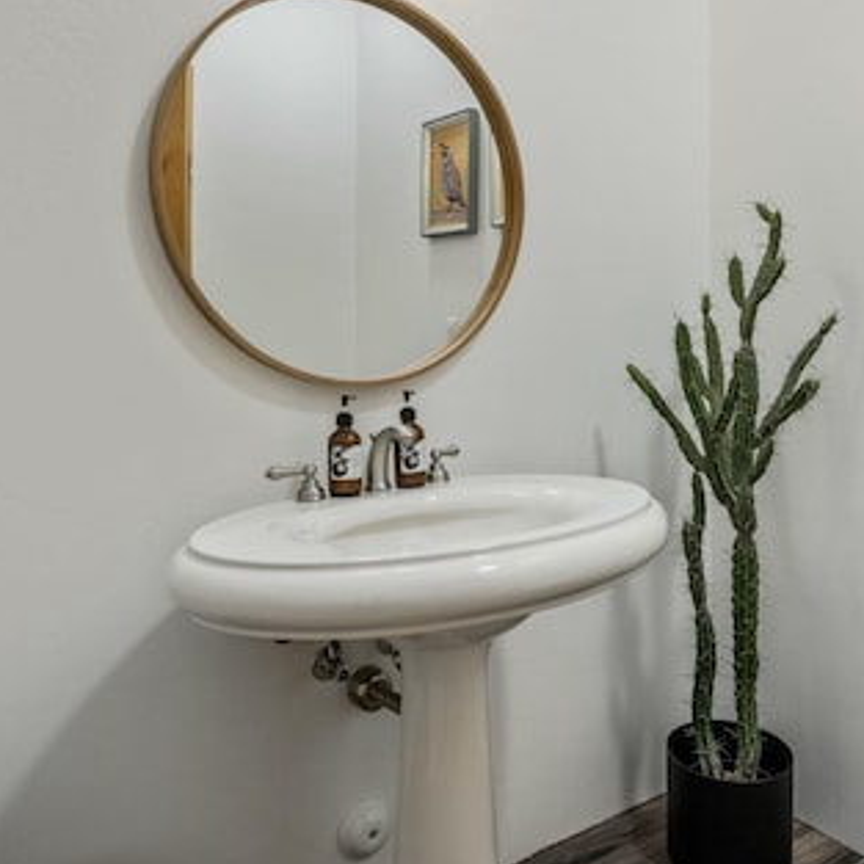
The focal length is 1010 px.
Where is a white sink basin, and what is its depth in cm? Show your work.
Position in the image: (415, 558)
Edges: (172, 586), (663, 525)
Apparent size = √((663 − 172)² + (586 − 525)²) = 495 px
Actual size ≈ 55.9 cm
Depth = focal length × actual size ÷ apparent size = 1010 × 55.9 ÷ 495 = 114.1 cm
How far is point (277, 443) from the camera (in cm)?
146.6
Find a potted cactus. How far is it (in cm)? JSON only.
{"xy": [727, 476], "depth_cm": 164.0}
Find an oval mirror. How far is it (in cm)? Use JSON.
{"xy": [338, 183], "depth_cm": 154.1}
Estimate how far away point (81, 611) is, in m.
1.311
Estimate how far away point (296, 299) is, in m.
1.493
